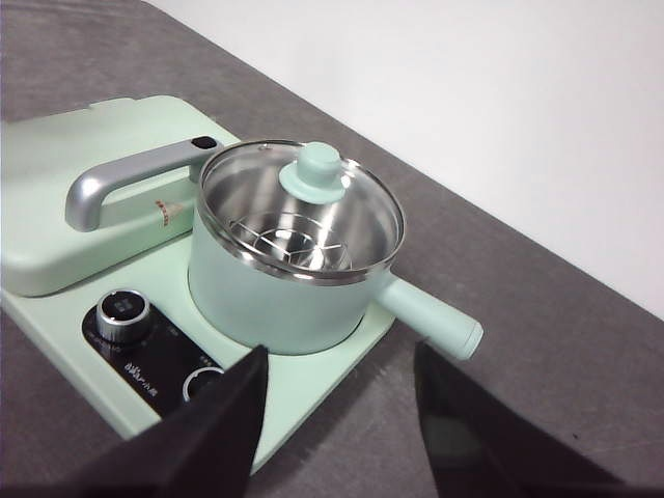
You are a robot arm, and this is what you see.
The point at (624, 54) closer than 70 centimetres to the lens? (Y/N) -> Y
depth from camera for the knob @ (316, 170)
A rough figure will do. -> The knob @ (316, 170) sits about 33 centimetres away.
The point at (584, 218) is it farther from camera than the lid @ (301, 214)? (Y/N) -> Y
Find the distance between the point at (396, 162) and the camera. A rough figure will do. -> I'd say 75 centimetres.
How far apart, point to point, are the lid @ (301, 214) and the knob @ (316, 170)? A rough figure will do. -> Looks like 9 centimetres.
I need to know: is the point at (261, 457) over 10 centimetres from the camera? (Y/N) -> Y
